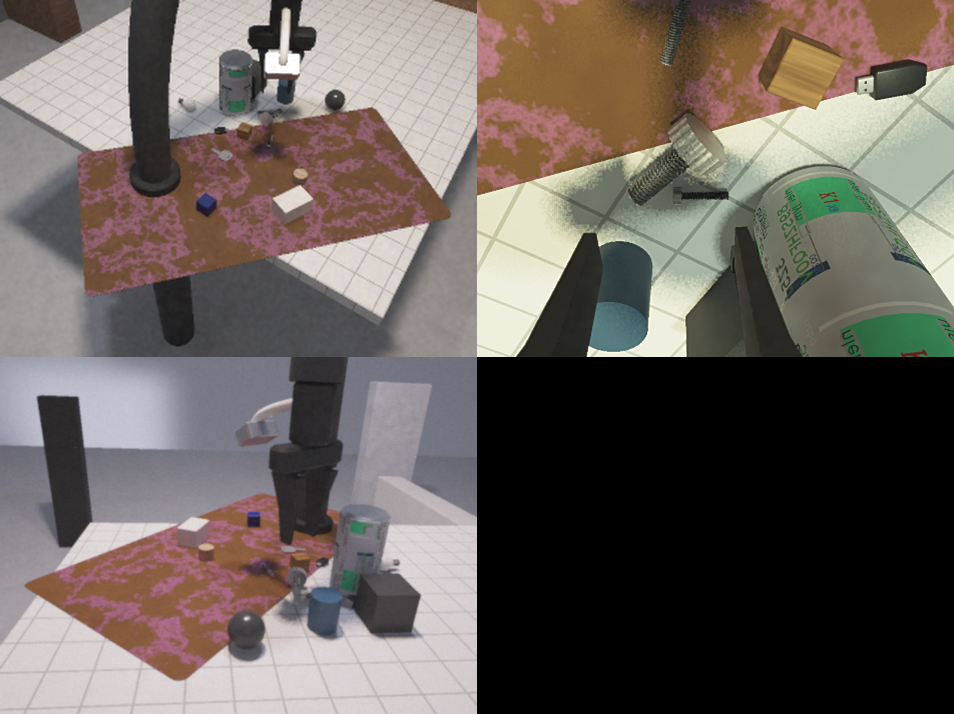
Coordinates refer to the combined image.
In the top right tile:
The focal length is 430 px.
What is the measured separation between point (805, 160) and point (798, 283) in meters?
0.08

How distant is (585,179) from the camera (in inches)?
8.79

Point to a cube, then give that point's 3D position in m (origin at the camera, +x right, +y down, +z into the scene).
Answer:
(798,68), at (0.033, -0.044, 0.177)

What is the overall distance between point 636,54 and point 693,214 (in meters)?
0.09

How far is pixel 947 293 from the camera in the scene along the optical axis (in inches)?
11.26

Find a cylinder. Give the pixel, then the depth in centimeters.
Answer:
(622, 298), 21.1 centimeters

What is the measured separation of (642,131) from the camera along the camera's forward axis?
211 millimetres

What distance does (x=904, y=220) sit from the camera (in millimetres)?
253

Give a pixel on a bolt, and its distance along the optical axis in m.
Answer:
(680, 14), 0.177 m

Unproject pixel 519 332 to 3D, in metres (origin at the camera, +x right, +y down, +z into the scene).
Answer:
(-0.130, 0.102, 0.279)

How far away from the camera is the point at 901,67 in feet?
0.65

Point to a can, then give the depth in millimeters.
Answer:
(868,304), 148 millimeters

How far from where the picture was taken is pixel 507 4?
176mm

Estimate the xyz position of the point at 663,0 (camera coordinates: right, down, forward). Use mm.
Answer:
(-22, -75, 181)

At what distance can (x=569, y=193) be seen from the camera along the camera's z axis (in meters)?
0.23

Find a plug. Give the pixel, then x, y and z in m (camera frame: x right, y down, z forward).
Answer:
(893, 79), at (0.079, -0.044, 0.199)

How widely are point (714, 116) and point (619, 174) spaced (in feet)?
0.19

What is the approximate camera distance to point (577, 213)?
9.21 inches
